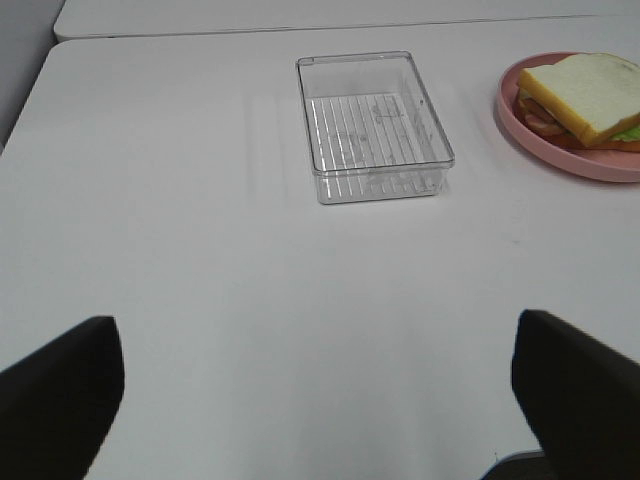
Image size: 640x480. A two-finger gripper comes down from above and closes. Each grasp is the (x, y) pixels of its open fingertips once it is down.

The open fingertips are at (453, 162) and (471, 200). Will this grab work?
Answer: No

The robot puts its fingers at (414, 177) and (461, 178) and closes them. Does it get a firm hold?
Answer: No

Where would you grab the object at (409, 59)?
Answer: [[402, 125], [445, 124]]

